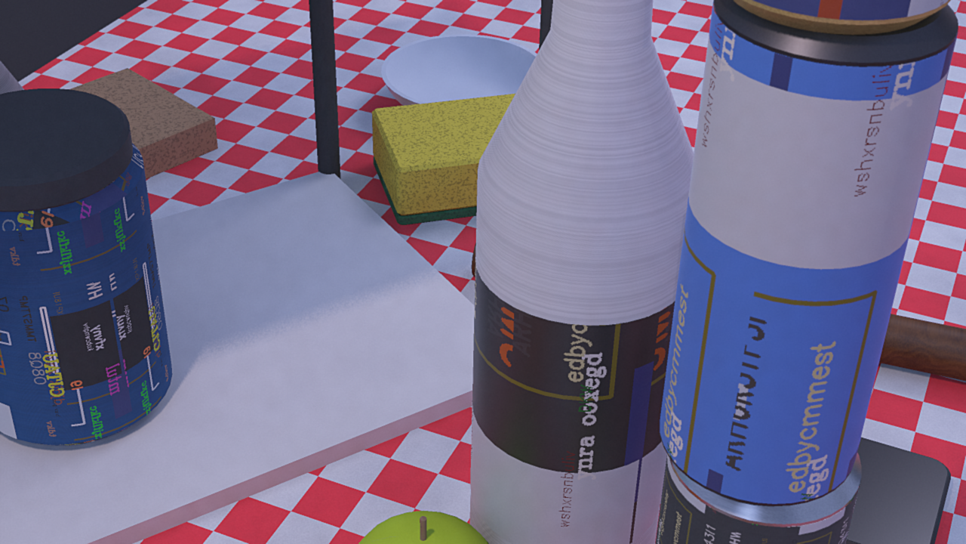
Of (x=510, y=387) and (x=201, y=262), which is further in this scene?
(x=201, y=262)

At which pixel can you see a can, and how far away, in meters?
(795,247), 0.307 meters

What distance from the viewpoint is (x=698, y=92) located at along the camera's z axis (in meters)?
0.916

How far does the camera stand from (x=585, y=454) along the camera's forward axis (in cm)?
48.5

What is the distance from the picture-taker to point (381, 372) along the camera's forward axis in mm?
651

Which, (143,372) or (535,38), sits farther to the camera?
(535,38)

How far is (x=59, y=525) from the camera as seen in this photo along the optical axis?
1.852 feet

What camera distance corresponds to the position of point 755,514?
35.9 cm

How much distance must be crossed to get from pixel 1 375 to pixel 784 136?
1.304ft

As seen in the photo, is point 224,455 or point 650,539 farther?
point 224,455

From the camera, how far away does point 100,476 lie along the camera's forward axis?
0.589 m

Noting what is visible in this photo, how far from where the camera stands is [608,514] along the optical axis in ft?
1.657

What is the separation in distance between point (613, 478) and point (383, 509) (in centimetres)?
13.4

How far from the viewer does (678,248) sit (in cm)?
45.0

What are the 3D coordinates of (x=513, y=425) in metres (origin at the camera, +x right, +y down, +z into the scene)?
(0.011, 0.055, 0.488)

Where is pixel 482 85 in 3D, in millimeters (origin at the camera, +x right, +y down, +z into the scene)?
(0, -124, 908)

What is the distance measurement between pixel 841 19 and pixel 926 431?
40.8 centimetres

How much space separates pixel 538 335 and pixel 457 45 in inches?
19.30
